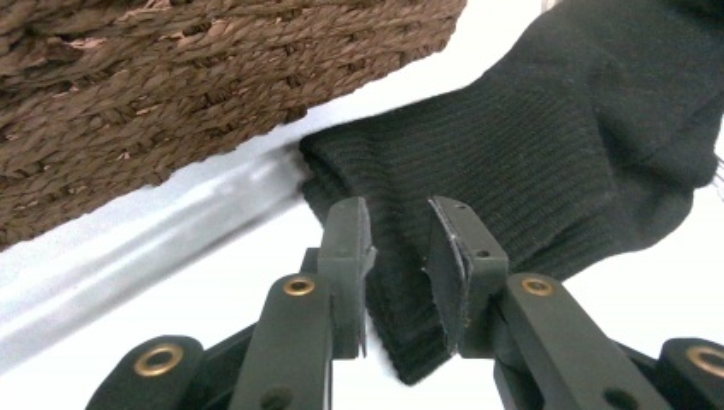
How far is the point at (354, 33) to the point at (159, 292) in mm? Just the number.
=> 104
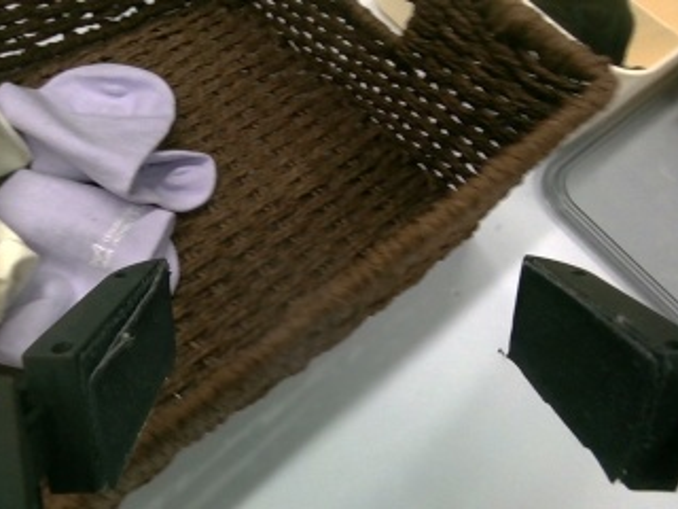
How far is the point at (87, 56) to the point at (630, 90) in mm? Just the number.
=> 324
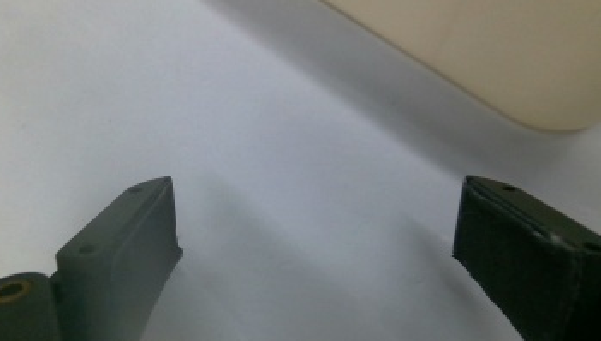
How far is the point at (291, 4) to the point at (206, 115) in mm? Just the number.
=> 66
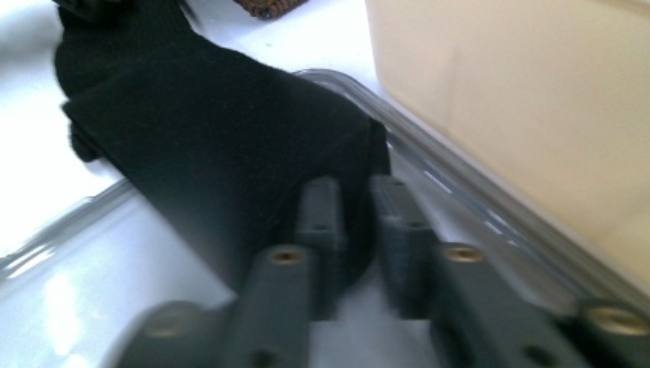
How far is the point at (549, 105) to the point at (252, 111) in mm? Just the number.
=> 108
